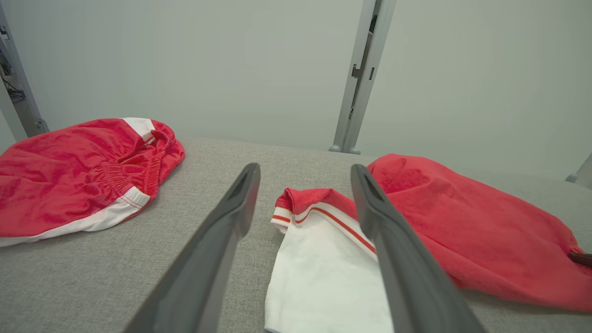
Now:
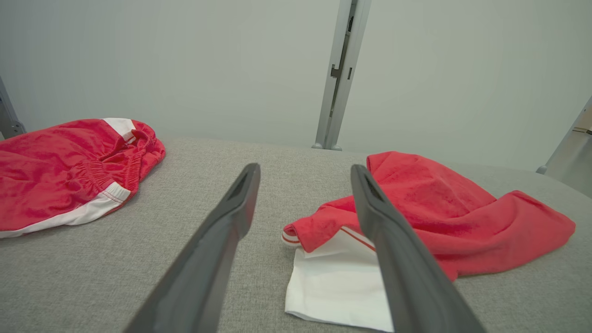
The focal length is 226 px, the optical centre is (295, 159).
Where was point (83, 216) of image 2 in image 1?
[101, 222]
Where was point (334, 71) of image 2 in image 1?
[355, 71]
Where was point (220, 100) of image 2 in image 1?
[238, 100]
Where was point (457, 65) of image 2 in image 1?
[487, 66]
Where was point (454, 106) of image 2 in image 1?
[482, 109]
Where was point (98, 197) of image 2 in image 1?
[116, 202]
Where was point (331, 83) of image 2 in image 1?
[352, 83]
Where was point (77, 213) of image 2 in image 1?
[94, 219]
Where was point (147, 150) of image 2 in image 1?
[166, 151]
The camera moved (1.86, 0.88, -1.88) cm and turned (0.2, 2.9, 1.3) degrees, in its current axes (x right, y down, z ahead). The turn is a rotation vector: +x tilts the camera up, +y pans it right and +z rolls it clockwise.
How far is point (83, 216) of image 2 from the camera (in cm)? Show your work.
Same point in image 1: (101, 222)
Lens distortion: too large to triangulate
Depth by eye ≈ 22.8 cm
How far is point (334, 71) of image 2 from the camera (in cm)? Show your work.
Same point in image 1: (355, 71)
Lens distortion: small
Without the rotation = (355, 71) rotated by (-0.2, -2.9, -1.3) degrees = (341, 72)
Parallax in x = 341 − 334 = 7 px, too small to triangulate
Depth by eye ≈ 69.0 cm
